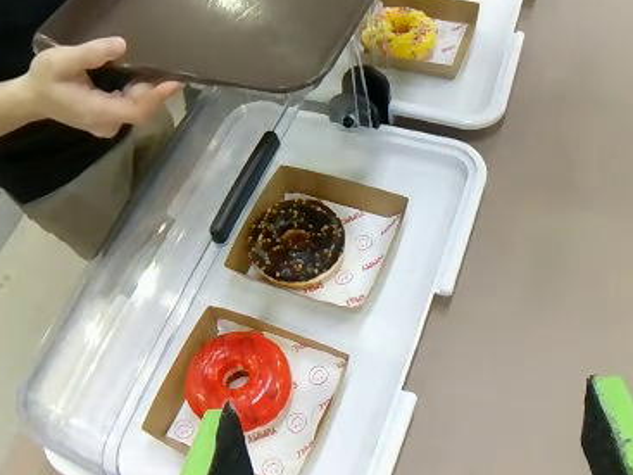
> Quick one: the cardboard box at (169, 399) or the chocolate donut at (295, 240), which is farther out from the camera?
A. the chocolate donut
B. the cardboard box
A. the chocolate donut
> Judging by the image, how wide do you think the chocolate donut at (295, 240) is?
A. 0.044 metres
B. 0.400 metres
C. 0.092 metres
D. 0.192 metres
C. 0.092 metres
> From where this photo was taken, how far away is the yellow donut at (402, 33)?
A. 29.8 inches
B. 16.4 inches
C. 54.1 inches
A. 29.8 inches
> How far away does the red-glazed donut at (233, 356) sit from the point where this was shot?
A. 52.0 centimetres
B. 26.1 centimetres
A. 52.0 centimetres
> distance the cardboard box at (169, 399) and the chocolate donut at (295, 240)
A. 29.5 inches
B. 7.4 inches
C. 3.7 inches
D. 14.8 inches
B. 7.4 inches
